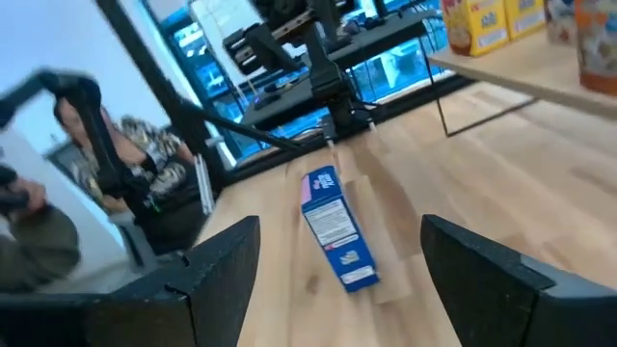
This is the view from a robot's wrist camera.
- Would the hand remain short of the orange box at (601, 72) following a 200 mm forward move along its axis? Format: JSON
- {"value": false}
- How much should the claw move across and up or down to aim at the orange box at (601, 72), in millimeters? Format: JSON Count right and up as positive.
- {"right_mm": 174, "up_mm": 46}
